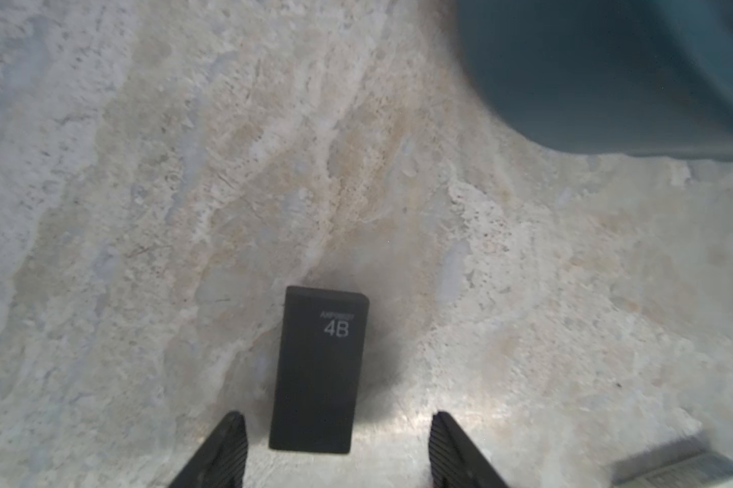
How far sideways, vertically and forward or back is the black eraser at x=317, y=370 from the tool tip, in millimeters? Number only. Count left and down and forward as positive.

[7, -9, 9]

